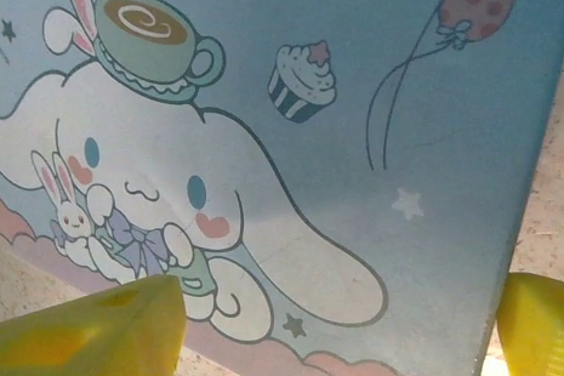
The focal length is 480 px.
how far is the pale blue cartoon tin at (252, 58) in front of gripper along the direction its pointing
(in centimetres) About 2.1 centimetres.
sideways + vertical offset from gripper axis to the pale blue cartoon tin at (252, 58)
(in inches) 0.7 inches left, 1.6 inches up.
